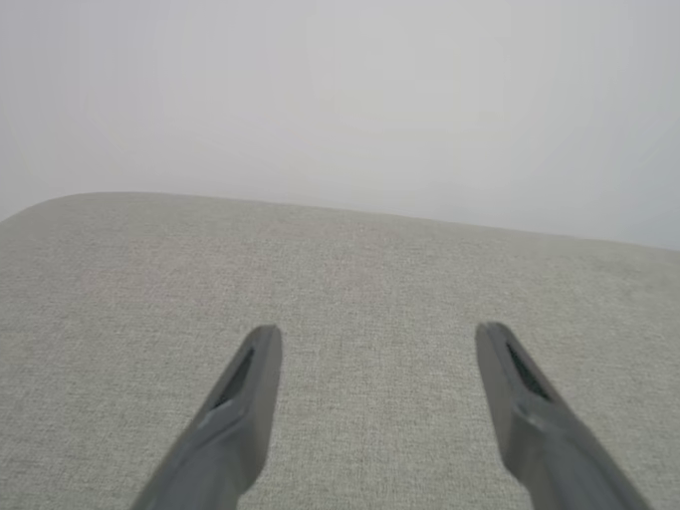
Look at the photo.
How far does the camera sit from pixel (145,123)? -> 64.6 cm
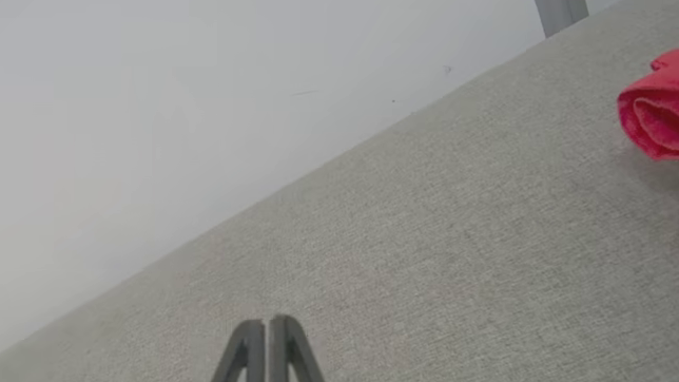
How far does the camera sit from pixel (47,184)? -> 53.4 cm
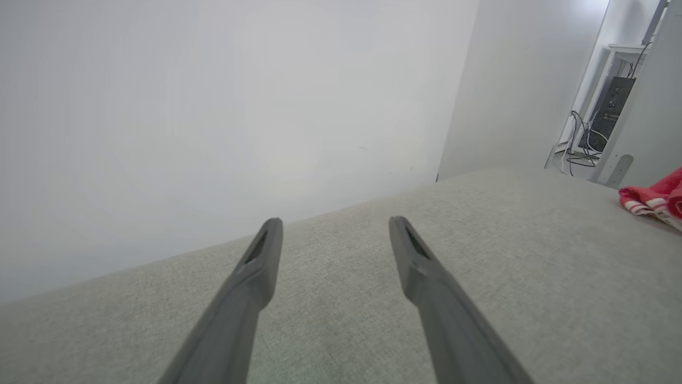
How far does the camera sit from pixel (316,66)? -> 37.6 cm
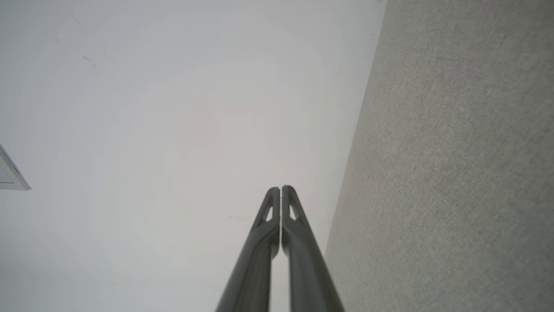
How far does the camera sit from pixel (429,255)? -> 18.9 cm
